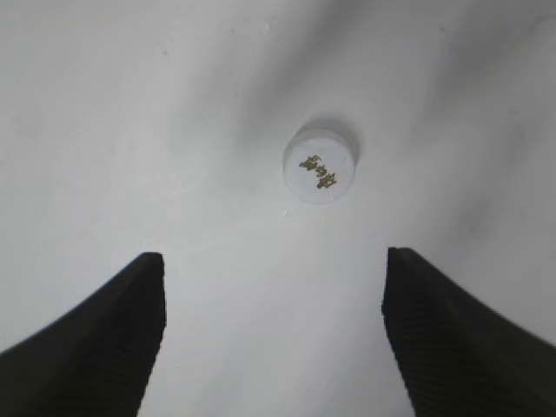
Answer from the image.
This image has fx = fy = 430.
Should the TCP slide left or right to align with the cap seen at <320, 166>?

From what I can see, right.

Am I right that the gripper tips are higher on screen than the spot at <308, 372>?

Yes.

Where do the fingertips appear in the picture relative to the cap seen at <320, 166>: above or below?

The fingertips appear below the cap seen at <320, 166> in the picture.

